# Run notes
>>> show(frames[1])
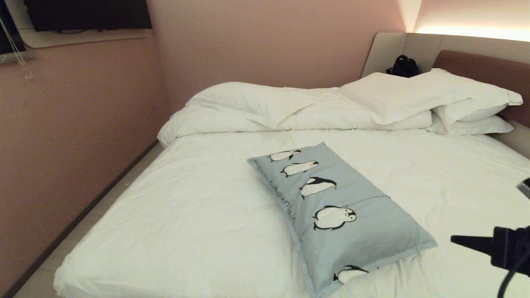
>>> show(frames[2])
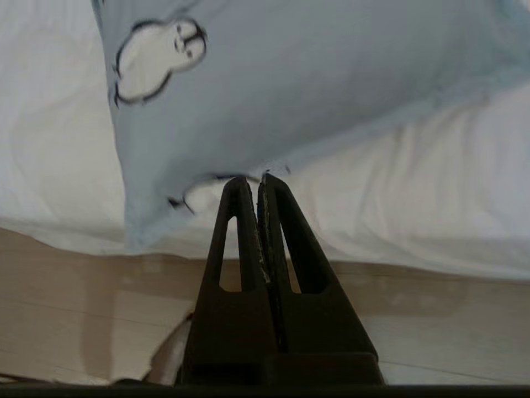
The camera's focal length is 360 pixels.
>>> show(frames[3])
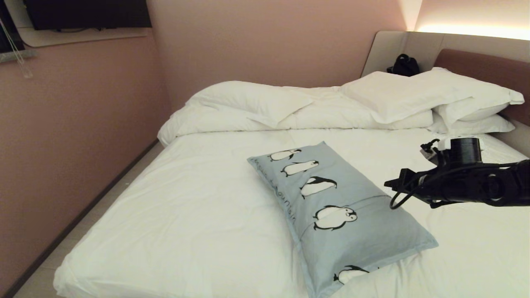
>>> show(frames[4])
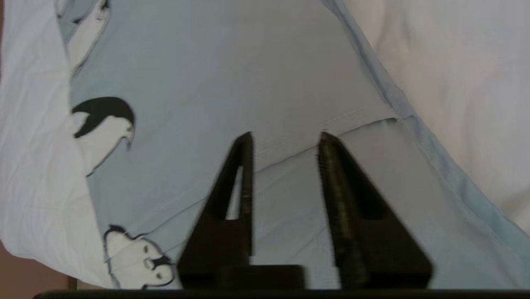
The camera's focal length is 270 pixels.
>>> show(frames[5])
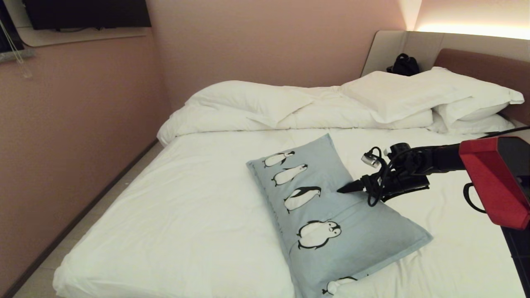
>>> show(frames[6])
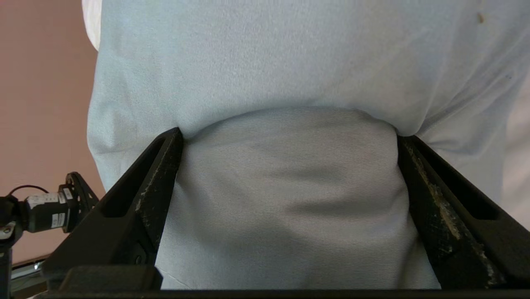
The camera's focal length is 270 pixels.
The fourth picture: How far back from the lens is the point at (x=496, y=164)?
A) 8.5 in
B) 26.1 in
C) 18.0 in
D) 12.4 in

A

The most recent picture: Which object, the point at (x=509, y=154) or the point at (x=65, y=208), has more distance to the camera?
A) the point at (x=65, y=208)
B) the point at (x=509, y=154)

A

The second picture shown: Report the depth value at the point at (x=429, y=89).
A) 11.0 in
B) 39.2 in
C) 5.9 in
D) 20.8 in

A

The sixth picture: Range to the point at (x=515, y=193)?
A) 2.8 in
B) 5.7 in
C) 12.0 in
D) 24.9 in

B

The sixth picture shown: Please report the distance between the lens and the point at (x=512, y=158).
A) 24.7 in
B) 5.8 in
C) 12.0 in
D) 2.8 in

B

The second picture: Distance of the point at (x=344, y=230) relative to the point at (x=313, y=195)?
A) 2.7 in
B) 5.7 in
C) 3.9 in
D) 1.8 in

D

